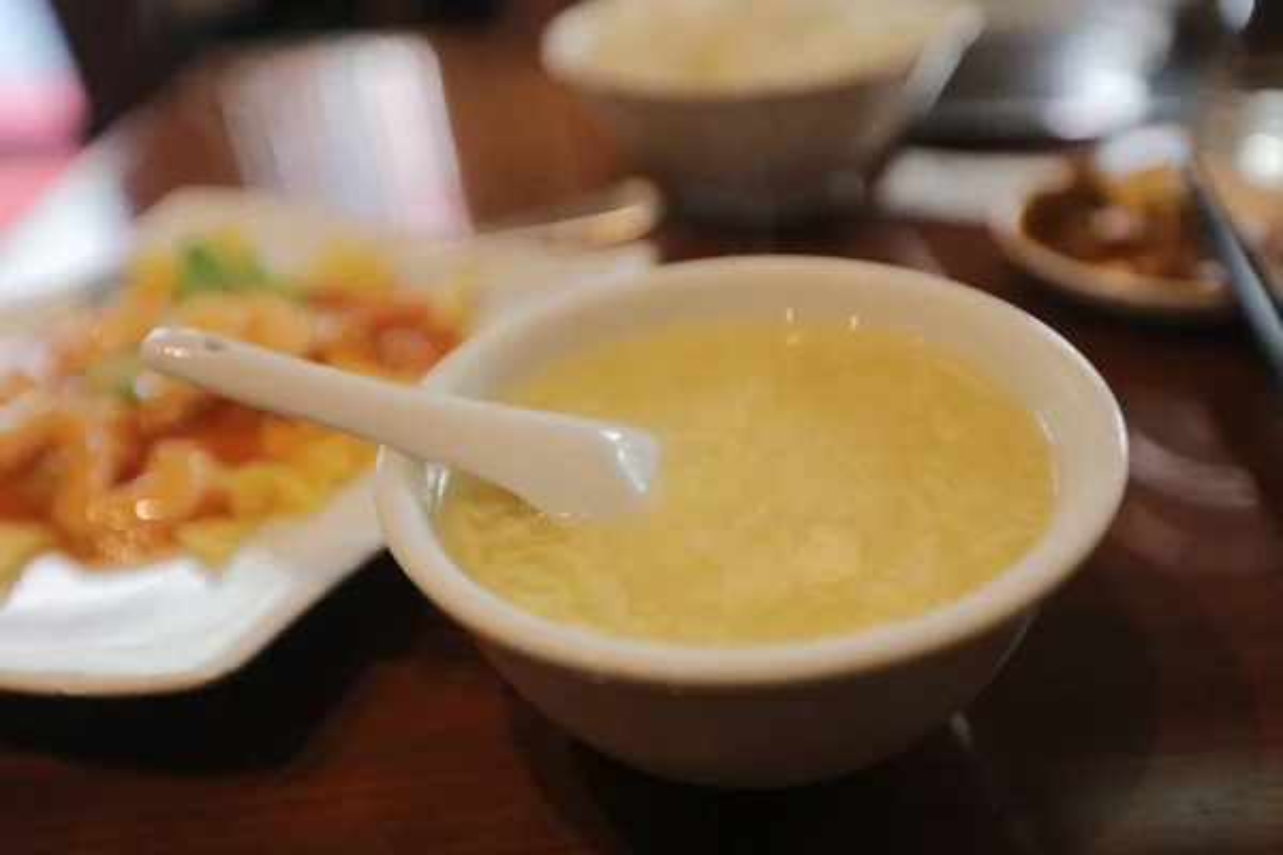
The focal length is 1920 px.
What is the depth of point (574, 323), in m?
0.373
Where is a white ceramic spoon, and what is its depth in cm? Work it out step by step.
Location: (426, 422)
Edges: (144, 345), (648, 486)
Apparent span = sqrt((648 - 144)^2 + (486 - 345)^2) = 523 px
True span ≈ 9.2 cm
Depth = focal length * true span / apparent span = 1920 * 9.2 / 523 = 33.8 cm
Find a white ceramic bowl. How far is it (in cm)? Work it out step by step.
Location: (775, 680)
Edges: (460, 623), (1121, 443)
Apparent span = sqrt((1121 - 460)^2 + (623 - 443)^2) = 685 px
True span ≈ 10.6 cm
Depth = focal length * true span / apparent span = 1920 * 10.6 / 685 = 29.7 cm
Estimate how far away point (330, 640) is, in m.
0.371
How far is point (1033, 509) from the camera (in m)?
0.324
